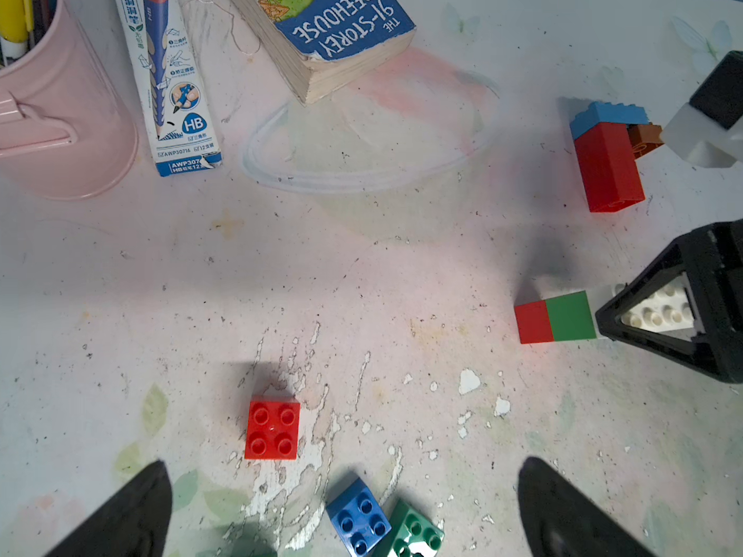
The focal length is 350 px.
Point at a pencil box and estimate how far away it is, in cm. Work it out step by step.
Pixel: (162, 61)
Edges: (132, 64), (191, 49)
Size in the image = √((191 − 132)² + (64 − 49)²) = 61 px
Physical size ≈ 4.6 cm
Distance = focal length × physical size / size in the image = 350 × 4.6 / 61 = 26.4 cm
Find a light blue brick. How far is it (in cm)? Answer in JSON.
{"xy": [607, 115], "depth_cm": 35.2}
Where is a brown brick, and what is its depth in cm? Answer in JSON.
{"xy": [647, 136], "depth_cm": 35.7}
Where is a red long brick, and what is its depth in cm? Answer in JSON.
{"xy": [607, 171], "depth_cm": 34.0}
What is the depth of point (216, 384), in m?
0.254
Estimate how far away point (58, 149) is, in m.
0.207
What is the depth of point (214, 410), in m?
0.250
